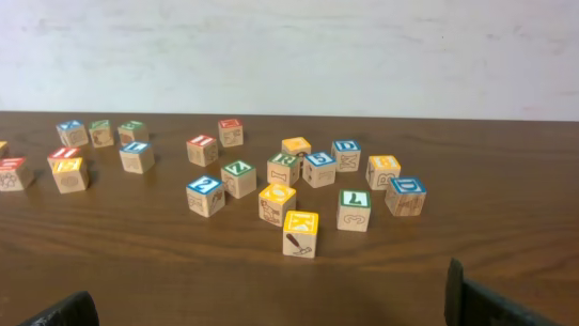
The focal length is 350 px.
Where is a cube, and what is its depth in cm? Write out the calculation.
Location: (239, 174)
Edges: (233, 162), (246, 193)
Apparent size = sqrt((246 - 233)^2 + (193 - 162)^2) = 34 px
Real size ≈ 4.0 cm
Depth = focal length * real size / apparent size = 350 * 4.0 / 34 = 41.2 cm
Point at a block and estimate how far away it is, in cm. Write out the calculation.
Location: (301, 223)
Edges: (297, 255), (302, 212)
Apparent size = sqrt((302 - 297)^2 + (255 - 212)^2) = 43 px
Real size ≈ 4.1 cm
Depth = focal length * real size / apparent size = 350 * 4.1 / 43 = 33.4 cm
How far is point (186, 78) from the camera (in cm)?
58.5
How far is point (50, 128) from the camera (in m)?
0.580
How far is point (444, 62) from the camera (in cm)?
53.6
